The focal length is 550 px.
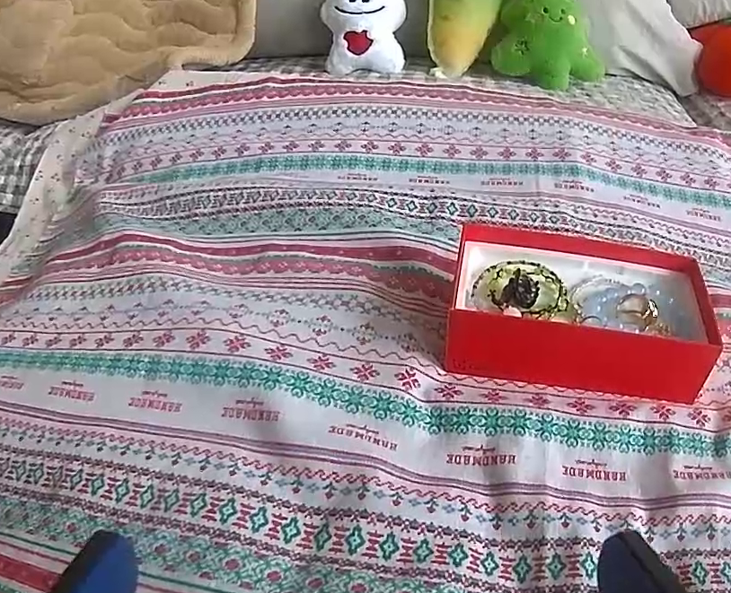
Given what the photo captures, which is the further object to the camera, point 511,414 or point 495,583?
point 511,414

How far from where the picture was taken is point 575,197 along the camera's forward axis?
489 millimetres

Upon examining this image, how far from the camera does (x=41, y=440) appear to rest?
1.055 ft

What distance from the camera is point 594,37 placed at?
74.5 cm

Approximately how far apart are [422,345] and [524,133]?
1.016 feet

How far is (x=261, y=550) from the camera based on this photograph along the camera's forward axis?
256 mm

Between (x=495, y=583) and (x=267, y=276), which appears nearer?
(x=495, y=583)

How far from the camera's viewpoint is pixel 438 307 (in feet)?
1.33

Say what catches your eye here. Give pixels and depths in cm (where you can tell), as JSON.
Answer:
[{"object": "patterned bedspread", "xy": [296, 445], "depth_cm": 30.6}, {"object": "green beaded bracelet", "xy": [518, 289]}, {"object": "red open box", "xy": [576, 354], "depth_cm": 32.2}]

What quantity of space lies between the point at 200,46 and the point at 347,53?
238mm

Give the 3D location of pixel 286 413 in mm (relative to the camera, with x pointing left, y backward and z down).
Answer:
(46, -318, 68)

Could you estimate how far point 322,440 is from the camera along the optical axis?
0.31 metres

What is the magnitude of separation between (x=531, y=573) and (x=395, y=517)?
0.08 meters

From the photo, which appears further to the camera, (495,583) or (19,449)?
(19,449)

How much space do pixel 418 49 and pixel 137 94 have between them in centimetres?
40.0

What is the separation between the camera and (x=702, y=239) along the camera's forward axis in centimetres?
46.0

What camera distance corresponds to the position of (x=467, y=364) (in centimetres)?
35.0

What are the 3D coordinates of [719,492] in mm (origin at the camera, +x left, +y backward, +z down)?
(-209, -260, 106)
